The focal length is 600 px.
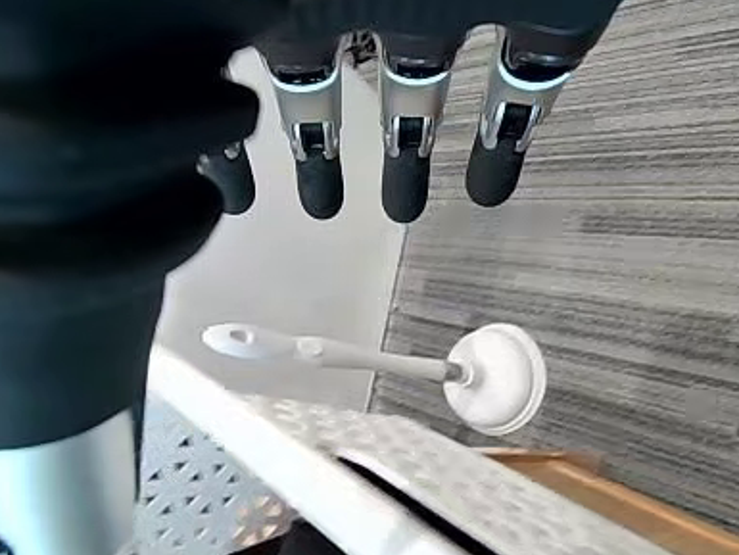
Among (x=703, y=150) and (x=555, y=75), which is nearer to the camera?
(x=555, y=75)

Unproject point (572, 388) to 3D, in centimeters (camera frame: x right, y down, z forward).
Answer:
(23.3, 12.8, 69.1)

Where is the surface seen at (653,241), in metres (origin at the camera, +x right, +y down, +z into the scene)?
(0.300, -0.036, 0.664)

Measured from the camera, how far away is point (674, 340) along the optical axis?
2.042ft

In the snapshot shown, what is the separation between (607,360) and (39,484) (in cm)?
67.8

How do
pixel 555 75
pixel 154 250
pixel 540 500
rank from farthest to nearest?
pixel 540 500
pixel 555 75
pixel 154 250

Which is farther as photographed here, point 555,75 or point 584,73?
point 584,73

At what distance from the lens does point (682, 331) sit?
2.035 ft

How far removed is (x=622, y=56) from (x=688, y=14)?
2.79 inches

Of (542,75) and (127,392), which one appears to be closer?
(127,392)

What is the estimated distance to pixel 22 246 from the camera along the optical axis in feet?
0.175

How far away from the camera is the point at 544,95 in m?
0.146

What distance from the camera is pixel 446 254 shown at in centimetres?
86.9

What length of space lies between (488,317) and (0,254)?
769mm

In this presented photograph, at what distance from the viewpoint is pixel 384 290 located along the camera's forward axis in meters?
0.873

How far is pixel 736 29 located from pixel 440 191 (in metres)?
0.378

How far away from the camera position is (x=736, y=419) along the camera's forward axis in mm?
565

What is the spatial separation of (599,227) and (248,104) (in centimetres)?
70.1

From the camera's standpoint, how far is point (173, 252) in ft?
0.207

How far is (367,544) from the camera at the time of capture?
12.2cm

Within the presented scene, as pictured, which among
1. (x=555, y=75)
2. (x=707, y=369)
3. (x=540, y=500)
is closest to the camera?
(x=555, y=75)

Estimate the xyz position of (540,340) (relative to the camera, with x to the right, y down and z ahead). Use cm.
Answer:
(20.6, 7.7, 73.4)

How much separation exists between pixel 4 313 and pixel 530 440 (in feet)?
2.379
